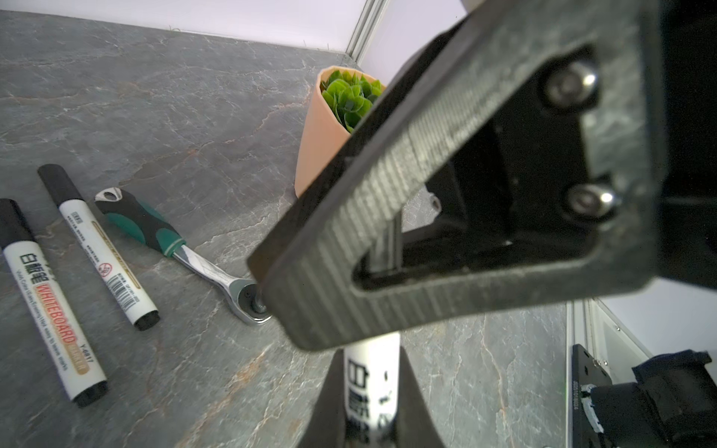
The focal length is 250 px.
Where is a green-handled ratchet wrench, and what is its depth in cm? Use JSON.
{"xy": [125, 210], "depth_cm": 18.7}
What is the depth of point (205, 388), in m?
0.170
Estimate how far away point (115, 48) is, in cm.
28.8
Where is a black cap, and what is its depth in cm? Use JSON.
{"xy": [65, 187], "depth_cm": 18.3}
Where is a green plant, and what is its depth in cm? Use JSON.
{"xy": [349, 94], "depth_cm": 22.6}
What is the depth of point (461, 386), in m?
0.267
